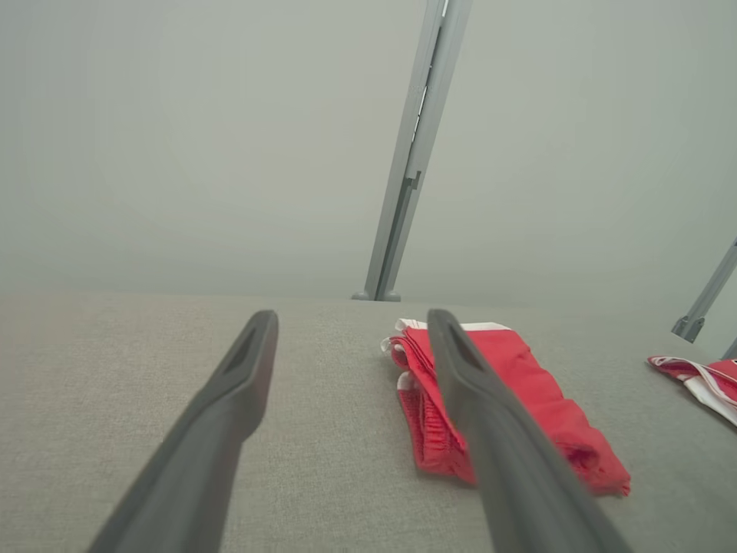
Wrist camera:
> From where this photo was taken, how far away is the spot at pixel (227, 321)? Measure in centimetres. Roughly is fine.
38 cm
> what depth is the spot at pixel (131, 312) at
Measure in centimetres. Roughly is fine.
36 cm
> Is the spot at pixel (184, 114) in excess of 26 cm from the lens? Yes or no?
Yes
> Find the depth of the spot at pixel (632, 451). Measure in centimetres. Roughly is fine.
31 cm
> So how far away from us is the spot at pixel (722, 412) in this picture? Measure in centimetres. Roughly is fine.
38 cm
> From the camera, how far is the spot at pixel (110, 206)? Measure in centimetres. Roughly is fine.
59 cm
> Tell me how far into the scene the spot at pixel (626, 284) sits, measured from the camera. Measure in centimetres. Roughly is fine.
101 cm
